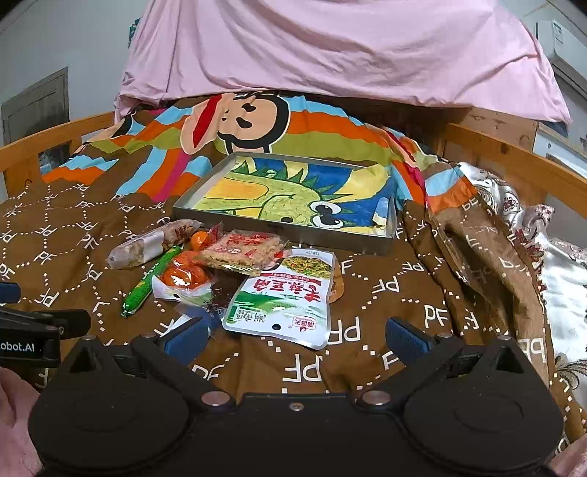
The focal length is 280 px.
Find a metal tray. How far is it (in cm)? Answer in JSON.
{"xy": [286, 235], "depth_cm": 39.9}
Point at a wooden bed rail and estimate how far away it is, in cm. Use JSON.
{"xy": [514, 154], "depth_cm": 39.8}
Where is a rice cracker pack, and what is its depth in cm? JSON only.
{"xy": [241, 251], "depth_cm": 31.5}
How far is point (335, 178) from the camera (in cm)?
56.8
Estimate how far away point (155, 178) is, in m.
0.517
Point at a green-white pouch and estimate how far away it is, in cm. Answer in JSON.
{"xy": [282, 297], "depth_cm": 26.5}
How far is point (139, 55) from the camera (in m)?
0.693
